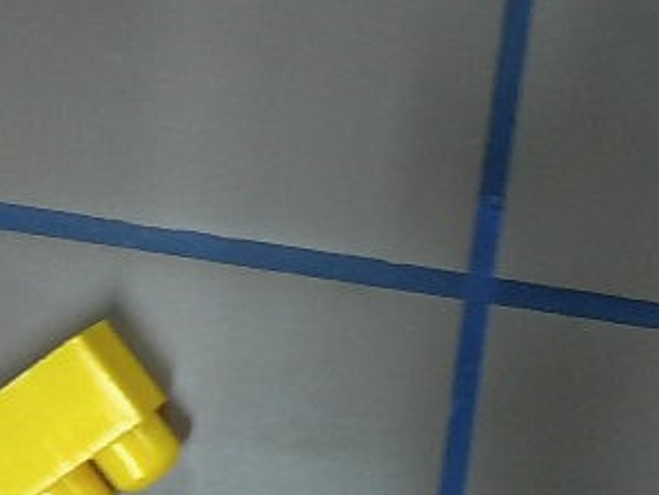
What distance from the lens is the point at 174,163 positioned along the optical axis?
0.390 m

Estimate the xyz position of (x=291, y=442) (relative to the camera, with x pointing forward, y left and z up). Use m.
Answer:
(0.394, 0.014, -0.074)

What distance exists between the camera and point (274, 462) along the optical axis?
1.298 feet

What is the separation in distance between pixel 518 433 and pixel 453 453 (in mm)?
26

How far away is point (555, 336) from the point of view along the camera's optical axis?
38.2 cm

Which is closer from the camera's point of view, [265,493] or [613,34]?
[613,34]

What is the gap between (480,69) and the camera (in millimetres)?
377

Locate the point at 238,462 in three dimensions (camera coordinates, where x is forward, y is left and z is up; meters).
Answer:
(0.397, 0.034, -0.082)

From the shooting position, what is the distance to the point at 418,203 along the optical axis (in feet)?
1.256

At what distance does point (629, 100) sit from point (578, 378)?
0.348 ft

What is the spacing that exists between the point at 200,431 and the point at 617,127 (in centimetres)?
19.4

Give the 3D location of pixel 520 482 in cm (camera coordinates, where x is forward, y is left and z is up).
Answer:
(38.8, -7.3, -9.0)

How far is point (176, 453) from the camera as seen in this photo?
38.1cm

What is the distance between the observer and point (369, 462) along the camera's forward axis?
0.392 meters

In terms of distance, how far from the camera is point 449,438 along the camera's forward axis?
1.275 ft

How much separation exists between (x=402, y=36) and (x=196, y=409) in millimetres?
160

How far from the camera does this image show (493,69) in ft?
1.236

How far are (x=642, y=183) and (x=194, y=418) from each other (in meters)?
0.191

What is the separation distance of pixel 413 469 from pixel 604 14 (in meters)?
0.185
